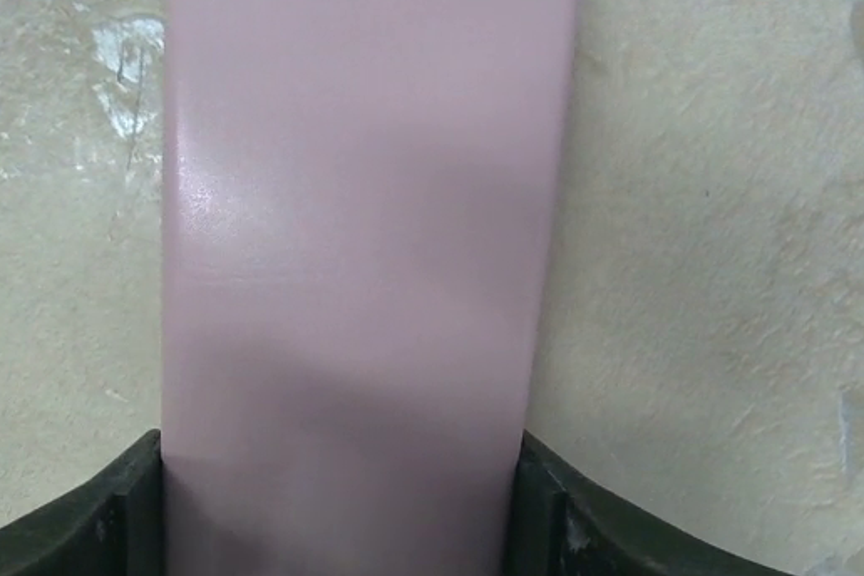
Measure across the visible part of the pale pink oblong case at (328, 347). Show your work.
Actual span ≈ 6.5 cm
Endpoints: (165, 344), (532, 351)
Span in pixels = √((532 − 165)² + (351 − 344)²) = 367 px
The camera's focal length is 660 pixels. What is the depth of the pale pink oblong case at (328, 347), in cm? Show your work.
Depth = focal length × actual span / span in pixels = 660 × 6.5 / 367 = 11.7 cm
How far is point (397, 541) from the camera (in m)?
0.12
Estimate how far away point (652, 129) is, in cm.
13.5
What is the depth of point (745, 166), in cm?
13.6
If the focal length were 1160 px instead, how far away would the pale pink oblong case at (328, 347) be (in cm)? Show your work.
Depth = focal length × actual span / span in pixels = 1160 × 6.5 / 367 = 20.5 cm
